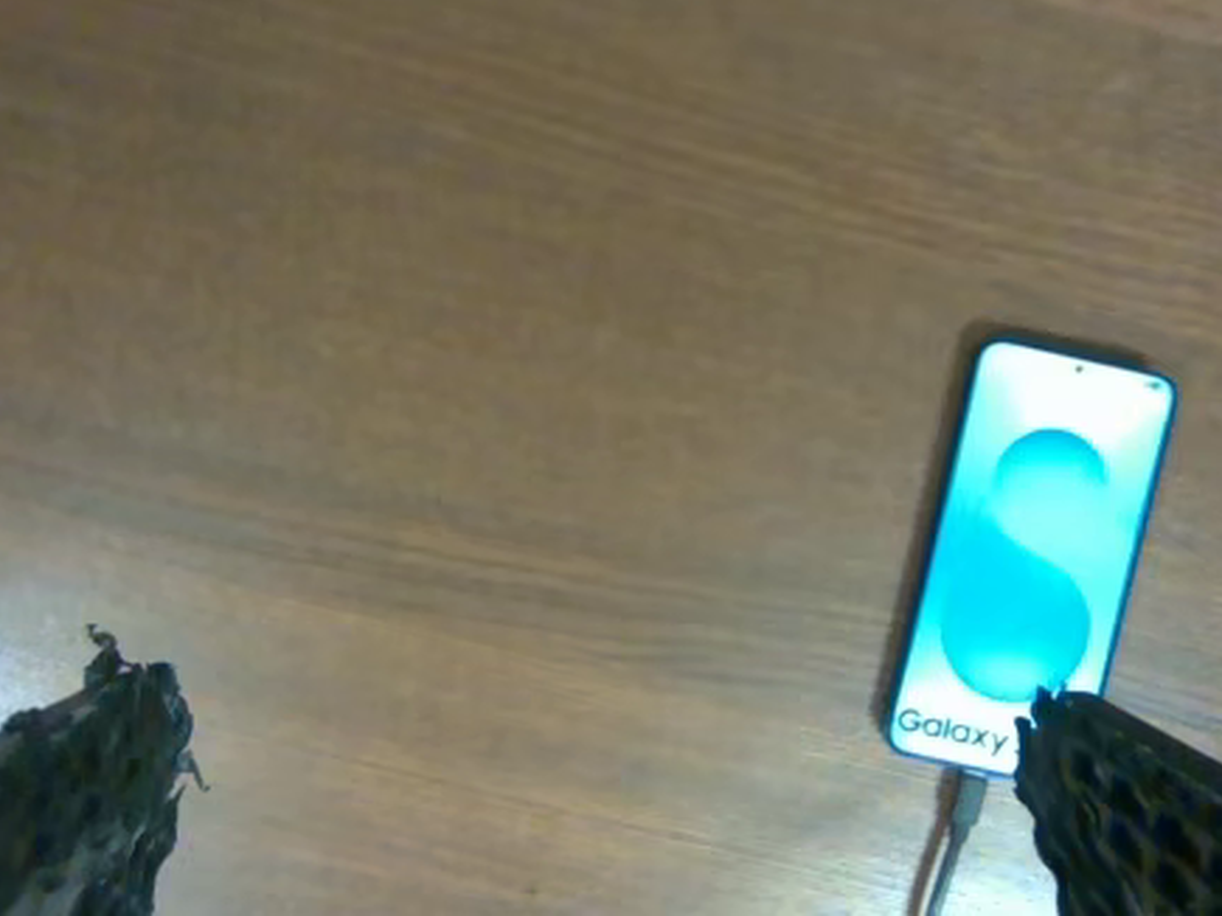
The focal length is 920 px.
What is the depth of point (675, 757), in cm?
34.5
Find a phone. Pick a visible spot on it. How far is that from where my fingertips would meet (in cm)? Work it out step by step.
Where the fingertips would meet: at (613, 734), depth ≈ 9.5 cm
Phone: at (1066, 411), depth ≈ 33.2 cm
Forward = object depth − fingertip depth = 33.2 − 9.5 = 23.7 cm
Right of the fingertips ≈ 16.3 cm
Down from the fingertips ≈ -3.4 cm
Total distance = √(forward² + right² + down²) = √(23.7² + 16.3² + (-3.4)²) = 29.0 cm
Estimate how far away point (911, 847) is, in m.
0.348
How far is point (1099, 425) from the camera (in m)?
0.332
